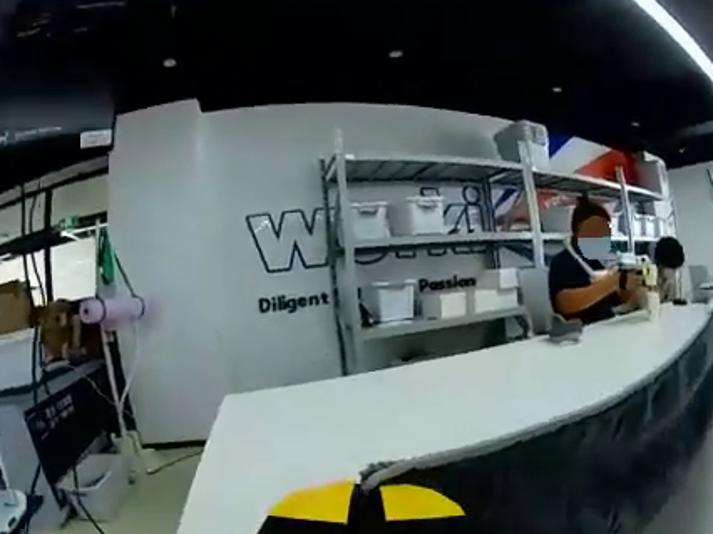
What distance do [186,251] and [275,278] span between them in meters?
0.71

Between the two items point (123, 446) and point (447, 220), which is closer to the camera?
point (123, 446)

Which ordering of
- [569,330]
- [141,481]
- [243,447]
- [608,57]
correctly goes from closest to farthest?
[243,447]
[569,330]
[141,481]
[608,57]

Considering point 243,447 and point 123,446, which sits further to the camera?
point 123,446

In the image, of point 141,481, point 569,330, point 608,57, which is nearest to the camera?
point 569,330

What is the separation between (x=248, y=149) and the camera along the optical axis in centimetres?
262.2

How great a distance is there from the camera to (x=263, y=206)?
2633 mm

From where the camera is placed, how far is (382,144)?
2952mm

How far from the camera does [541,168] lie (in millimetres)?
2641

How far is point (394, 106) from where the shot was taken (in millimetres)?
3023

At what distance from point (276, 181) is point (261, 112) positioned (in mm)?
645

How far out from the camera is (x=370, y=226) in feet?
7.45

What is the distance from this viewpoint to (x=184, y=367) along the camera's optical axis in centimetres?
228.3

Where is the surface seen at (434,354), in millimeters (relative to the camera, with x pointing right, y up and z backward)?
(669, -743, -2928)

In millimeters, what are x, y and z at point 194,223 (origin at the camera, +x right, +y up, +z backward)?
(-1173, 345, -2382)

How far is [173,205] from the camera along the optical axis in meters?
2.33

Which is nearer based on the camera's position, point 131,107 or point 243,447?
point 243,447

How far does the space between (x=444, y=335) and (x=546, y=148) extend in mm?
1933

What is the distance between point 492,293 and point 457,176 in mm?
1073

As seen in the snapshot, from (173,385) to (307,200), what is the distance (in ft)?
5.70

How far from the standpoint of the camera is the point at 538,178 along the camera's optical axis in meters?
2.81

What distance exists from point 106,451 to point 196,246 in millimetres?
1642

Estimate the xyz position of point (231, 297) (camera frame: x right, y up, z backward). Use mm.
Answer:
(-930, -204, -2515)
